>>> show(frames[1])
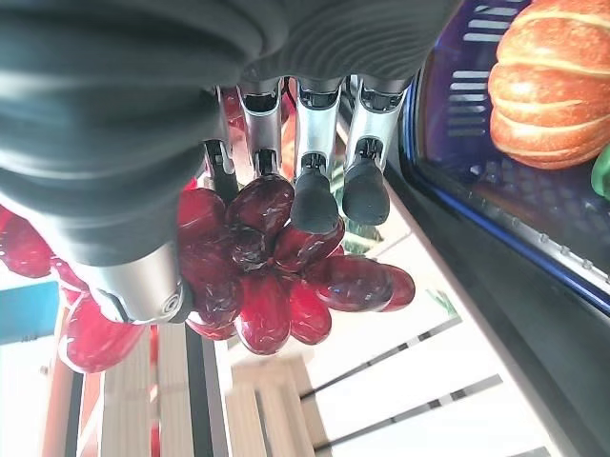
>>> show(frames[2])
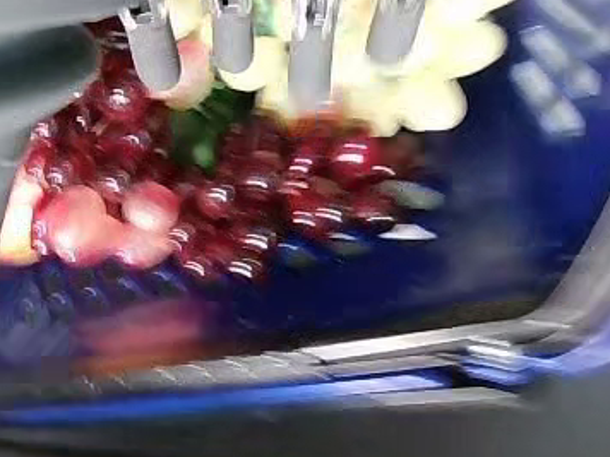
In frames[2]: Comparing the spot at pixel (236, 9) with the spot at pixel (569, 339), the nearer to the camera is the spot at pixel (236, 9).
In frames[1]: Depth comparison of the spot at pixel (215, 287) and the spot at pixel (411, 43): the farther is the spot at pixel (215, 287).
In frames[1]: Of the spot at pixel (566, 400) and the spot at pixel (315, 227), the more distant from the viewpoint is the spot at pixel (566, 400).
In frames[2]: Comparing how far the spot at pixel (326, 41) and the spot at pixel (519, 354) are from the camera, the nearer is the spot at pixel (326, 41).
